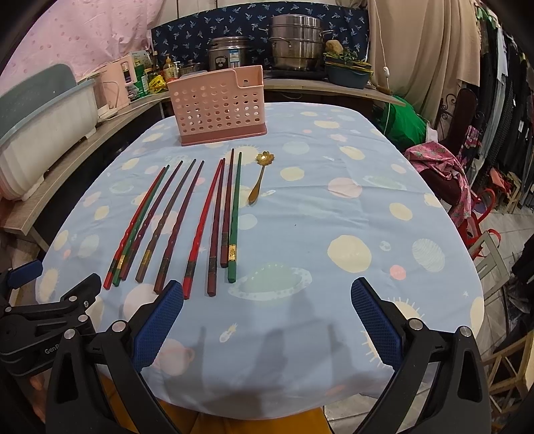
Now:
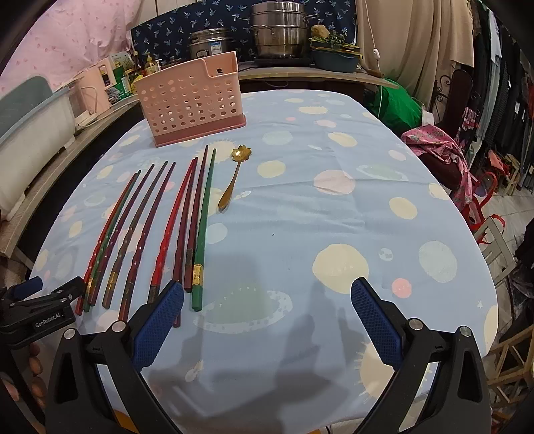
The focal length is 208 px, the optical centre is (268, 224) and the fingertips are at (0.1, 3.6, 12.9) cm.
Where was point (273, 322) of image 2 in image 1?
[296, 292]
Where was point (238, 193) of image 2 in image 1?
[265, 191]
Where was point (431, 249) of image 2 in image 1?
[423, 245]
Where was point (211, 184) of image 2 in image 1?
[240, 182]
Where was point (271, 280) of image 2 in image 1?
[294, 260]
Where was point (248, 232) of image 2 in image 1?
[275, 222]
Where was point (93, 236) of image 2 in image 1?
[122, 220]
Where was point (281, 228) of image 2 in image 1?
[302, 221]
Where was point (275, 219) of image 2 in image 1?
[297, 213]
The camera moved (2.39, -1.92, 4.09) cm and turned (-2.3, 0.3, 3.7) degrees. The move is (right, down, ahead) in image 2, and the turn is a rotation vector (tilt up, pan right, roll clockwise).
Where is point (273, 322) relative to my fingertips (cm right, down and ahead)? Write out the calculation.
Match in image 1: (296, 292)
Lens distortion: too large to triangulate
Depth by eye ≈ 13.7 cm
Right of the camera ≈ 0.3 cm
Down from the camera ≈ 7.1 cm
From the fingertips = (right, down, depth) − fingertips = (0.3, 7.1, 13.7) − (0.1, 3.6, 12.9) = (0.2, 3.5, 0.8) cm
Would the fingertips close on that exact spot? no
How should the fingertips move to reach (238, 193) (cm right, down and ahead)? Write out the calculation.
Match in image 1: (265, 191)
Lens distortion: small
With the camera's turn undone = (265, 191) rotated by (2.3, -0.3, -3.7) degrees = (261, 183)
Parallax in x = 261 − 238 = 23 px
Pixels from centre = 261 − 268 = -7 px
Depth = (focal length × move right − pixels from centre × move ahead) ÷ parallax = (208 × 2.39 − (-7) × 4.09) ÷ 23 = (497.12 − (-28.63)) ÷ 23 = 525.75 ÷ 23 = 22.9 cm
Right of the camera = (x − centre x) × depth ÷ focal length = (238 − 268) × 22.9 ÷ 208 = -3.3 cm
Down from the camera = (y − centre y) × depth ÷ focal length = (193 − 224) × 22.9 ÷ 208 = -3.4 cm
From the fingertips = (right, down, depth) − fingertips = (-3.3, -3.4, 22.9) − (0.1, 3.6, 12.9) = (-3.4, -7.0, 10.0) cm
Would the fingertips close on that exact spot? no
